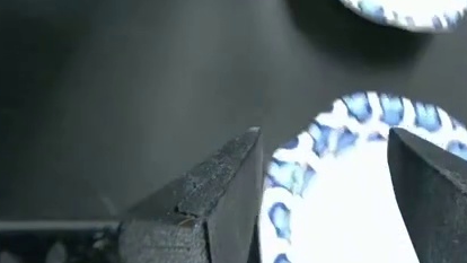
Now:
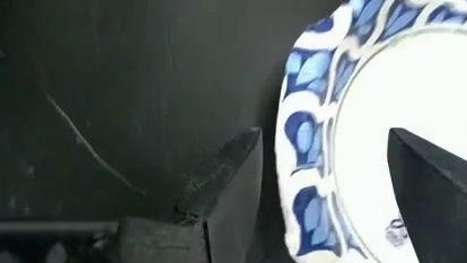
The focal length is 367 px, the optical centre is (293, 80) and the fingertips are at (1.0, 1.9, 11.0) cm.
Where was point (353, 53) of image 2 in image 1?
[313, 164]
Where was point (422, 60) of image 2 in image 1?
[362, 169]
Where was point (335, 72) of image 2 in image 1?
[300, 176]
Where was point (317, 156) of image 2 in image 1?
[287, 232]
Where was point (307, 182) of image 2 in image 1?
[281, 248]
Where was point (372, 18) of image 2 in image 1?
[325, 140]
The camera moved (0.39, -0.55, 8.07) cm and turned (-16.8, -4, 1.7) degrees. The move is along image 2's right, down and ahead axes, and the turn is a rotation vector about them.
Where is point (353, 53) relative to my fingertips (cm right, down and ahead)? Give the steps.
Same point in image 1: (313, 164)
Lens distortion: small
With the camera's turn undone = (313, 164) rotated by (16.8, 4, -1.7) degrees = (339, 54)
Parallax in x = 339 - 353 = -14 px
Pixels from centre = 339 - 293 = 46 px
Depth = (focal length * move right - pixels from centre * move ahead) / parallax = (367 * 0.39 - 46 * 8.07) / (-14) = (143.13 - 371.22) / (-14) = -228.09 / (-14) = 16.3 cm
Right of the camera = (x - centre x) * depth / focal length = (353 - 293) * 16.3 / 367 = 2.7 cm
Down from the camera = (y - centre y) * depth / focal length = (53 - 80) * 16.3 / 367 = -1.2 cm
From the fingertips = (right, down, depth) - fingertips = (2.7, -1.2, 16.3) - (1.0, 1.9, 11.0) = (1.7, -3.1, 5.3) cm
Between the fingers? no
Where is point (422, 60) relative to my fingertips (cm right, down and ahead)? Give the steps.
Same point in image 1: (362, 169)
Lens distortion: small
With the camera's turn undone = (362, 169) rotated by (16.8, 4, -1.7) degrees = (388, 58)
Parallax in x = 388 - 422 = -34 px
Pixels from centre = 388 - 293 = 95 px
Depth = (focal length * move right - pixels from centre * move ahead) / parallax = (367 * 0.39 - 95 * 8.07) / (-34) = (143.13 - 766.65) / (-34) = -623.52 / (-34) = 18.3 cm
Right of the camera = (x - centre x) * depth / focal length = (422 - 293) * 18.3 / 367 = 6.4 cm
Down from the camera = (y - centre y) * depth / focal length = (60 - 80) * 18.3 / 367 = -1.0 cm
From the fingertips = (right, down, depth) - fingertips = (6.4, -1.0, 18.3) - (1.0, 1.9, 11.0) = (5.4, -2.9, 7.3) cm
Between the fingers? no
